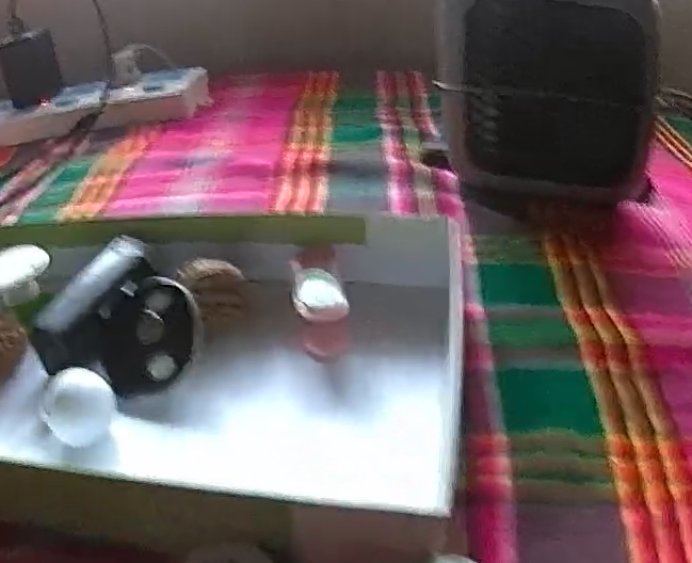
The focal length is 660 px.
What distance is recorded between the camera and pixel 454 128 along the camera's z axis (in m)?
0.352

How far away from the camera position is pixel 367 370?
0.240 meters

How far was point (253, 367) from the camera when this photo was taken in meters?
0.244

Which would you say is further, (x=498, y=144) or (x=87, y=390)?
(x=498, y=144)

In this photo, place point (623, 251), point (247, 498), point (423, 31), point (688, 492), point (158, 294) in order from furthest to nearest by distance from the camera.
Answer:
point (423, 31)
point (623, 251)
point (158, 294)
point (688, 492)
point (247, 498)

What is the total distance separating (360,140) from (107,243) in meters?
0.211

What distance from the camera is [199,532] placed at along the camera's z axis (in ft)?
0.535

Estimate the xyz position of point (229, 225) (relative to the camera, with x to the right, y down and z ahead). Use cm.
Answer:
(-4.9, -2.5, 27.9)

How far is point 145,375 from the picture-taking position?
22.8 centimetres

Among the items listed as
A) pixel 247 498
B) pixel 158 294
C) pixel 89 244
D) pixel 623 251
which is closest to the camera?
pixel 247 498

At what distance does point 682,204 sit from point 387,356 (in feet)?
0.812

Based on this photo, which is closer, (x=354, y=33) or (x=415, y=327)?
(x=415, y=327)

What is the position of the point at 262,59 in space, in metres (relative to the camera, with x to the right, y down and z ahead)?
(-0.080, -0.241, 0.673)

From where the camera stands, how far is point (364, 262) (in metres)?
0.279

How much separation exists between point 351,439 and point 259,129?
321 millimetres

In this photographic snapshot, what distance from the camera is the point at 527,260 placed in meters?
0.307

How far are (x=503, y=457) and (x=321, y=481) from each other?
0.061 metres

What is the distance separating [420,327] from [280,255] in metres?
0.069

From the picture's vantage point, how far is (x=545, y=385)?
234 mm

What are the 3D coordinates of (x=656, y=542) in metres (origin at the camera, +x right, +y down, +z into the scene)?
(0.098, 0.073, 0.174)

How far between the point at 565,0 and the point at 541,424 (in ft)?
0.697

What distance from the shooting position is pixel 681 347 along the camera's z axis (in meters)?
0.250

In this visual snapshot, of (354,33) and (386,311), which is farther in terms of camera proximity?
(354,33)
